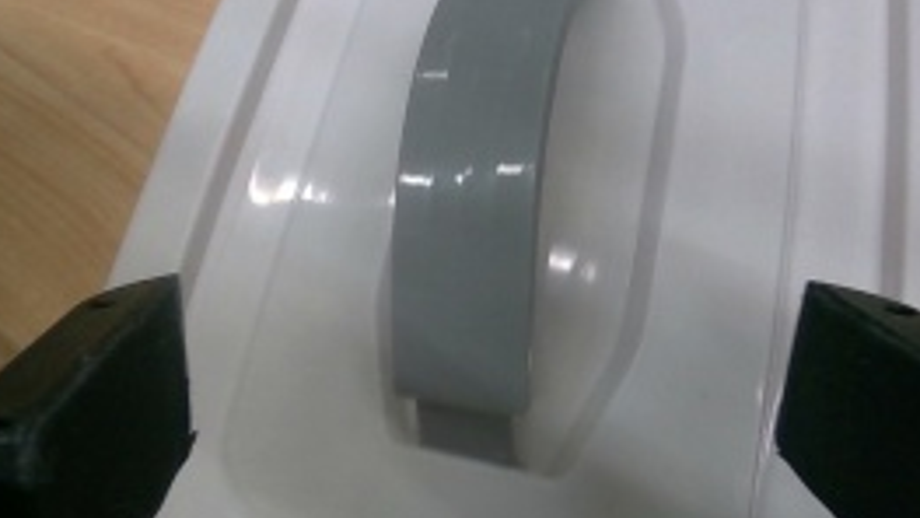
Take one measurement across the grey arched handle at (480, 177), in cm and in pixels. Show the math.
Actual size: about 2.3 cm
Endpoints: (399, 161), (539, 190)
Size in pixels = sqrt((539 - 399)^2 + (190 - 161)^2) = 143 px
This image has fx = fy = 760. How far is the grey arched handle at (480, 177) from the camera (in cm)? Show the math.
Distance = focal length * actual size / size in pixels = 760 * 2.3 / 143 = 12.2 cm
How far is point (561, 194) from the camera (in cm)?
16.8
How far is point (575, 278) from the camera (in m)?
0.161
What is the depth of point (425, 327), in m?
0.127
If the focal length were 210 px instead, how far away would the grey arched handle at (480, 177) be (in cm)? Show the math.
Distance = focal length * actual size / size in pixels = 210 * 2.3 / 143 = 3.4 cm
